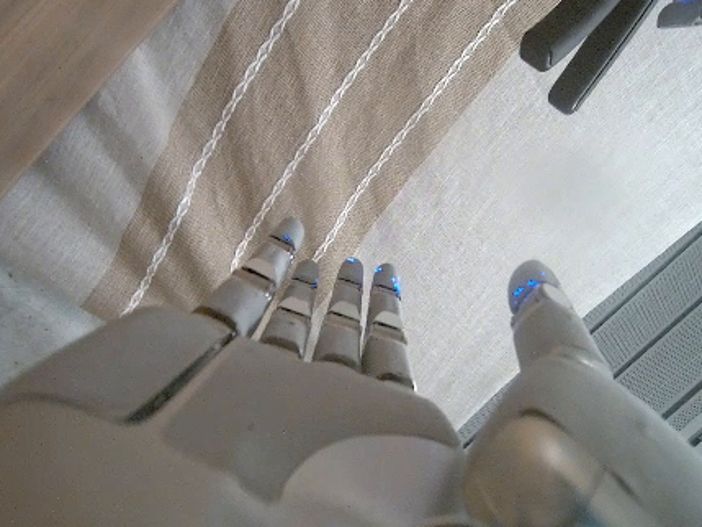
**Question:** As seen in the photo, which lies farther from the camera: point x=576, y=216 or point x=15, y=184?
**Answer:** point x=576, y=216

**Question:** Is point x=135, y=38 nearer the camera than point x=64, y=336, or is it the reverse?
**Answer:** point x=135, y=38

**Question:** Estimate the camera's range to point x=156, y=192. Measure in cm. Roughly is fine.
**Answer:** 54

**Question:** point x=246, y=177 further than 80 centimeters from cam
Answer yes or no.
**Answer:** no

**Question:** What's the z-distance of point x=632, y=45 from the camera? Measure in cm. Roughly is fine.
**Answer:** 55

